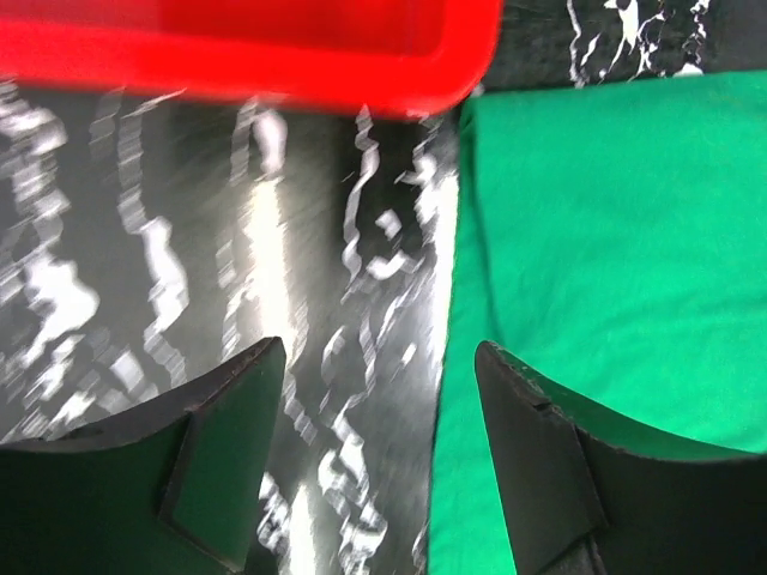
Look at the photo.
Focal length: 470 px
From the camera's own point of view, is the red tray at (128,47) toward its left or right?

left

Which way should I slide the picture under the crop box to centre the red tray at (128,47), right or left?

right

